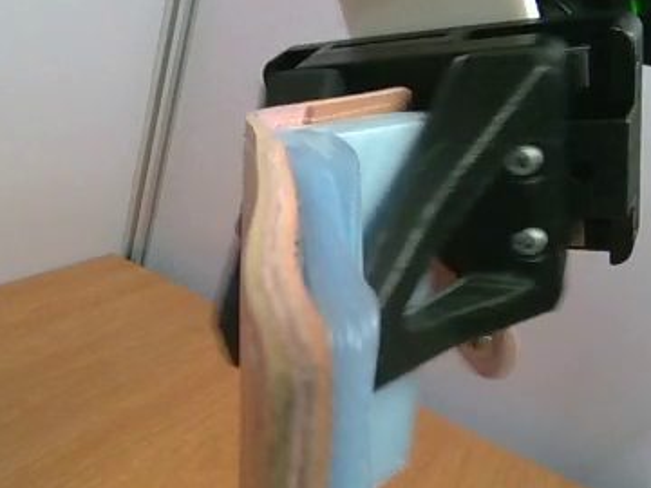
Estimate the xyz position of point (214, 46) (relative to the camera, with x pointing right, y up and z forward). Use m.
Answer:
(-0.140, 0.247, 0.908)

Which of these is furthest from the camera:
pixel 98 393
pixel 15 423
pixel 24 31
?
pixel 24 31

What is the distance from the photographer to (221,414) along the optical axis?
0.687 m

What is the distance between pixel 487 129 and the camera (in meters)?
0.152

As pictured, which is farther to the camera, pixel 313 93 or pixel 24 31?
pixel 24 31

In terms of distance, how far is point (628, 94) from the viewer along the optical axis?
6.70 inches

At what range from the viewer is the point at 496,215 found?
17.2 cm

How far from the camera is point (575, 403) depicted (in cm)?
79.4

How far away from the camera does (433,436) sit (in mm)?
763

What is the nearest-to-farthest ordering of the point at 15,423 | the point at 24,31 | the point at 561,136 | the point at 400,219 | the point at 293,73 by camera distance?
the point at 400,219, the point at 561,136, the point at 293,73, the point at 15,423, the point at 24,31

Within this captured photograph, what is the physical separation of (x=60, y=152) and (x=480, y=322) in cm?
75.8

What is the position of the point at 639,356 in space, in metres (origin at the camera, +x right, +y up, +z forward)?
(0.336, -0.122, 0.761)

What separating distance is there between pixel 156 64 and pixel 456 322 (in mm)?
839

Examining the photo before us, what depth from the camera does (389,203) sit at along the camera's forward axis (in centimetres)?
14.6

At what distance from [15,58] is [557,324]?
0.640 meters

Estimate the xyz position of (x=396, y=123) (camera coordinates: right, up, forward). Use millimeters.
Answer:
(15, 25, 151)

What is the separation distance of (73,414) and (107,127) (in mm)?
401

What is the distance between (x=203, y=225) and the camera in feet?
3.157

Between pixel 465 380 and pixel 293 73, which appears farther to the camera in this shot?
pixel 465 380

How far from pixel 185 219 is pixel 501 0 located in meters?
0.823

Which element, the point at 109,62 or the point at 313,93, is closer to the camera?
the point at 313,93

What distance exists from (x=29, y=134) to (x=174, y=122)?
218 mm

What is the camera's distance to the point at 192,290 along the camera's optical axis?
0.988 meters
